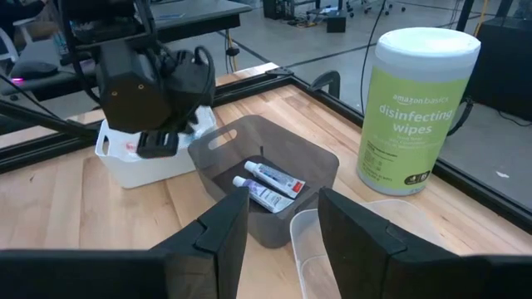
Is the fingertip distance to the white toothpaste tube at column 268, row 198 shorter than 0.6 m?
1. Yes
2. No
1. Yes

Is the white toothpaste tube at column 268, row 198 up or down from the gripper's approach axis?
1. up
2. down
2. down

